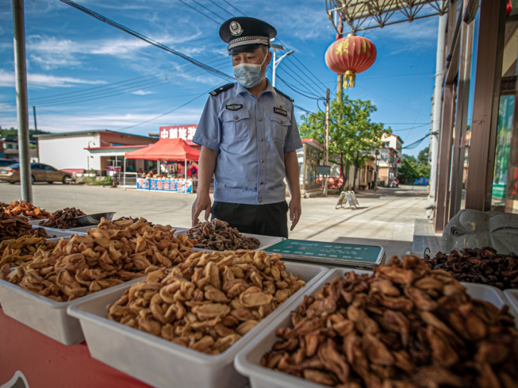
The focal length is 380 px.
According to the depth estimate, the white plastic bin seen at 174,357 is 2.4ft from the camera.
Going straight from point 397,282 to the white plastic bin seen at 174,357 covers 1.5ft.
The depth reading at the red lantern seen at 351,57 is 15.3ft.
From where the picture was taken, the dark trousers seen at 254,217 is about 6.0ft away.
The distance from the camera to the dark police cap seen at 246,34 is 5.5ft.
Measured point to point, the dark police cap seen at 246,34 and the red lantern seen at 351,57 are 11.2ft apart.
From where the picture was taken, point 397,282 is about 2.6ft away.
